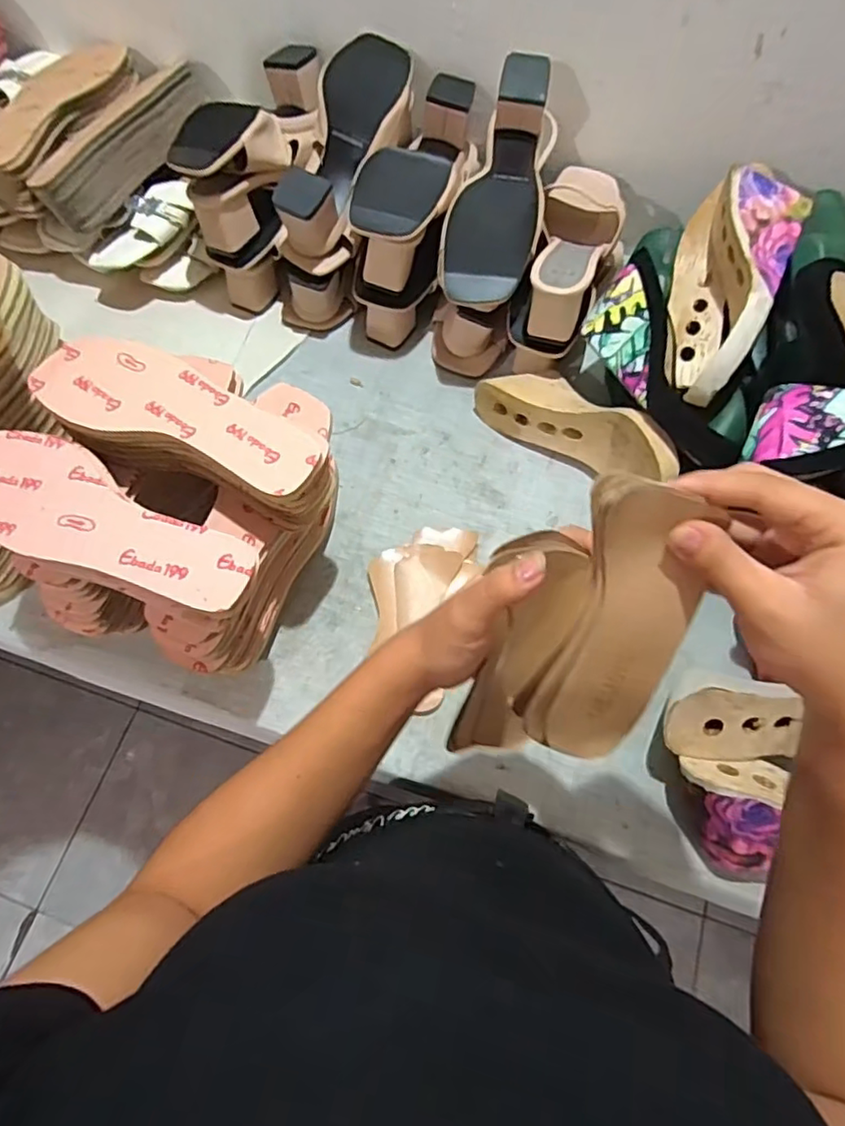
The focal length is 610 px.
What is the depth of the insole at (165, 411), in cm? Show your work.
Edges: (38, 366), (322, 465)
Physical span ≈ 23.1 cm
Apparent span = √((322 − 38)² + (465 − 366)²) = 301 px
Distance = focal length × physical span ÷ apparent span = 610 × 23.1 ÷ 301 = 46.8 cm
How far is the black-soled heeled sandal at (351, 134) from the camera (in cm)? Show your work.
Edges: (390, 40), (302, 257)
Physical span ≈ 24.7 cm
Apparent span = √((390 − 302)² + (257 − 40)²) = 234 px
Distance = focal length × physical span ÷ apparent span = 610 × 24.7 ÷ 234 = 64.4 cm
